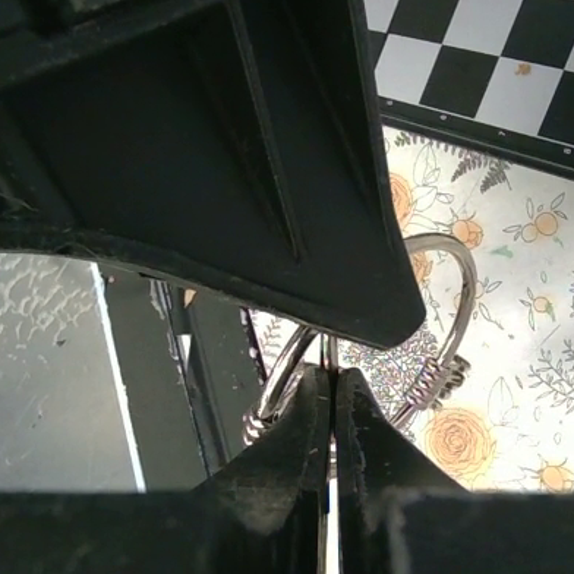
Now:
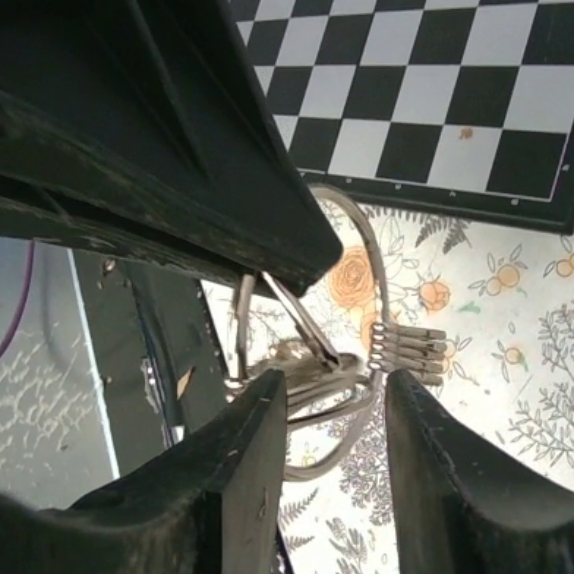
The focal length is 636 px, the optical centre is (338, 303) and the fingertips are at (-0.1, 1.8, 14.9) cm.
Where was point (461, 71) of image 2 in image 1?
out of view
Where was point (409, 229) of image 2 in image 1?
[446, 161]
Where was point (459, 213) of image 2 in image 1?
[505, 154]
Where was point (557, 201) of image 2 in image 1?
out of view
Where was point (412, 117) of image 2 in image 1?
[466, 43]
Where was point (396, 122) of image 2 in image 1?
[447, 45]
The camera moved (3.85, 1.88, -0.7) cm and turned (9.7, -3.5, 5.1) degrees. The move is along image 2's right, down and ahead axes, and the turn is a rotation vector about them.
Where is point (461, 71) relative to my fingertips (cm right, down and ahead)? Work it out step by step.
In image 1: out of view, so can't triangulate
Depth by eye ≈ 35.6 cm
Right of the camera ≈ 7.0 cm
Down from the camera ≈ -13.1 cm
Offset = (right, down, depth) − fingertips = (7.0, -13.1, 35.6) − (-0.1, 1.8, 14.9) = (7.1, -14.9, 20.7) cm
Between the fingers? no
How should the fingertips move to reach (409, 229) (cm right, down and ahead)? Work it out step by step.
In image 1: (446, 161)
Lens distortion: small
With the camera's turn undone = (446, 161) rotated by (-9.7, 3.5, -5.1) degrees = (475, 259)
Disparity in x = 475 − 409 = 66 px
Pixels from centre = 475 − 338 = 137 px
Depth = (focal length × move right − pixels from centre × move ahead) ÷ disparity = (636 × 3.85 − 137 × (-0.7)) ÷ 66 = (2448.6 − (-95.9)) ÷ 66 = 2544.5 ÷ 66 = 38.6 cm
Right of the camera = (x − centre x) × depth ÷ focal length = (409 − 338) × 38.6 ÷ 636 = 4.3 cm
Down from the camera = (y − centre y) × depth ÷ focal length = (229 − 303) × 38.6 ÷ 636 = -4.5 cm
Offset = (right, down, depth) − fingertips = (4.3, -4.5, 38.6) − (-0.1, 1.8, 14.9) = (4.4, -6.3, 23.7) cm
Between the fingers? no
